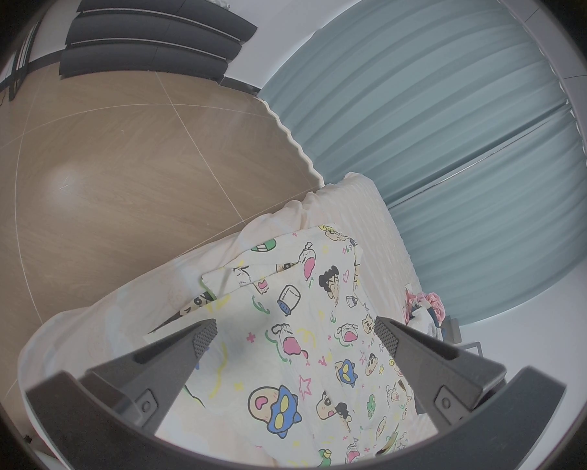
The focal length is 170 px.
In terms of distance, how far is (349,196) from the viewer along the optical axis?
1.776 feet

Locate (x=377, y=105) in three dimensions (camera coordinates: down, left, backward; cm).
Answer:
(-101.1, -64.9, -103.3)

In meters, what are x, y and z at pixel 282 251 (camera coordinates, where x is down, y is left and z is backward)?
(0.020, 0.014, -0.210)

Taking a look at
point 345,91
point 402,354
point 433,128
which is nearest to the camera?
point 402,354

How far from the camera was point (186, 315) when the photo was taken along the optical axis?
0.344 feet

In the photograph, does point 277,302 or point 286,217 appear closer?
point 277,302

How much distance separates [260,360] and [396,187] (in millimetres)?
1489

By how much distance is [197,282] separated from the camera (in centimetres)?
13.7

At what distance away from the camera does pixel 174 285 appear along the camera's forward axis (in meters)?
0.124

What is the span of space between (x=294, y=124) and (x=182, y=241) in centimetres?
146.5

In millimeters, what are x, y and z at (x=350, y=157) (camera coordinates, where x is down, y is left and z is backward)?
(-665, -483, -1326)

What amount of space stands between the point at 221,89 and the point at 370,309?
1724mm

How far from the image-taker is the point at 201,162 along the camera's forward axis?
26.88 inches

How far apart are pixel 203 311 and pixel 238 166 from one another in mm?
880

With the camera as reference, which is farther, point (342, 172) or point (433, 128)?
point (342, 172)

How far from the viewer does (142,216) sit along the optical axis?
43.1cm

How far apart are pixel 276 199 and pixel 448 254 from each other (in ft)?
5.058

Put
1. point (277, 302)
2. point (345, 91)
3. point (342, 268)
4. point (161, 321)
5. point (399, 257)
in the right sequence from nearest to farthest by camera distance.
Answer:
1. point (161, 321)
2. point (277, 302)
3. point (342, 268)
4. point (399, 257)
5. point (345, 91)

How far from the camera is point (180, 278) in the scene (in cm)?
13.1

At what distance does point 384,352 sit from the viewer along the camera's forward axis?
292 millimetres

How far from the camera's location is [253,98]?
137.5 centimetres

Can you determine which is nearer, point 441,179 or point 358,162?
point 441,179

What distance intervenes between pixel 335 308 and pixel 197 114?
3.763 feet
